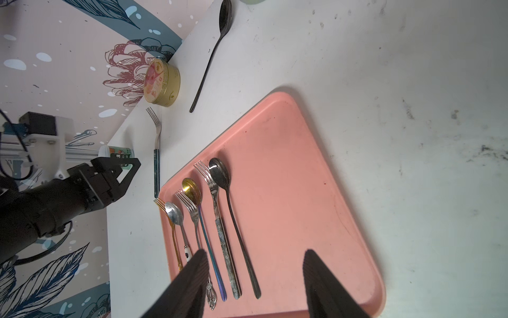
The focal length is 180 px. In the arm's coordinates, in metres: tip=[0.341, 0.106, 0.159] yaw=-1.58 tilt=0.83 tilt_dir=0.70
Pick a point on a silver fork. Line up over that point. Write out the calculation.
Silver fork: at (202, 168)
Where the gripper would land: (326, 216)
Gap right in the image ≈ -0.218 m
Gap up in the image ≈ 0.061 m
Image right, in the arm's axes = (cos(yaw), sin(yaw)) = (cos(-1.58), sin(-1.58)) = (-0.009, -1.000)
Image up, in the arm's axes = (-sin(yaw), cos(yaw)) = (1.000, -0.009)
Move = gap right · image right + gap up · image up = -0.218 · (-0.009, -1.000) + 0.061 · (1.000, -0.009) = (0.063, 0.217) m
Goal = tip + move = (0.341, 0.106) + (0.063, 0.217) = (0.404, 0.323) m
Length of the move = √(0.063² + 0.217²) = 0.226 m
Lined up already (within 0.02 m)? 0.226 ≥ 0.02, so no
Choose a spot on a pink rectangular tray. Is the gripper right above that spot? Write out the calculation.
Pink rectangular tray: at (267, 147)
Where the gripper would land: (326, 216)
Gap right in the image ≈ -0.082 m
Gap up in the image ≈ 0.087 m
Image right, in the arm's axes = (cos(yaw), sin(yaw)) = (cos(-1.58), sin(-1.58)) = (-0.009, -1.000)
Image up, in the arm's axes = (-sin(yaw), cos(yaw)) = (1.000, -0.009)
Move = gap right · image right + gap up · image up = -0.082 · (-0.009, -1.000) + 0.087 · (1.000, -0.009) = (0.088, 0.081) m
Goal = tip + move = (0.341, 0.106) + (0.088, 0.081) = (0.429, 0.187) m
Length of the move = √(0.088² + 0.081²) = 0.120 m
Lined up (within 0.02 m)? 0.120 ≥ 0.02, so no
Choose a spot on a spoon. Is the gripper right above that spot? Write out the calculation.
Spoon: at (217, 168)
Where the gripper would land: (326, 216)
Gap right in the image ≈ -0.168 m
Gap up in the image ≈ 0.059 m
Image right, in the arm's axes = (cos(yaw), sin(yaw)) = (cos(-1.58), sin(-1.58)) = (-0.009, -1.000)
Image up, in the arm's axes = (-sin(yaw), cos(yaw)) = (1.000, -0.009)
Move = gap right · image right + gap up · image up = -0.168 · (-0.009, -1.000) + 0.059 · (1.000, -0.009) = (0.061, 0.167) m
Goal = tip + move = (0.341, 0.106) + (0.061, 0.167) = (0.402, 0.273) m
Length of the move = √(0.061² + 0.167²) = 0.178 m
Lined up (within 0.02 m)? 0.178 ≥ 0.02, so no
